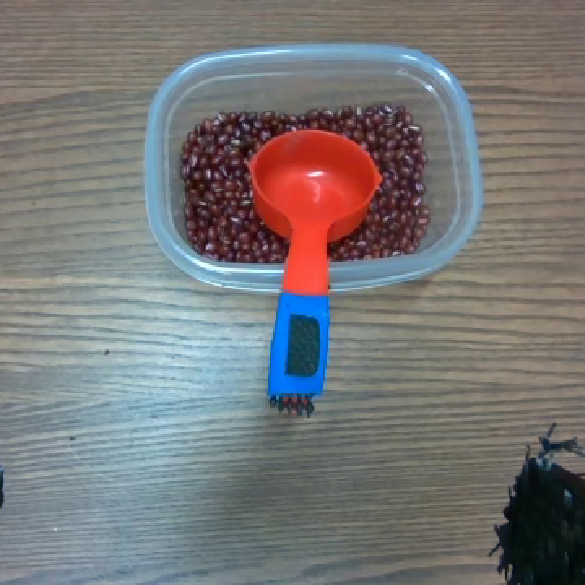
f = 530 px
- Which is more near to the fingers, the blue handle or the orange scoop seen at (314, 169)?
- The blue handle.
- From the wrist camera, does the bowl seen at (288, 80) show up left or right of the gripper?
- Right.
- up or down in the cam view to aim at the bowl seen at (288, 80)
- Up.
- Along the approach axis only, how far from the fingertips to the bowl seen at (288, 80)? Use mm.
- 219 millimeters.
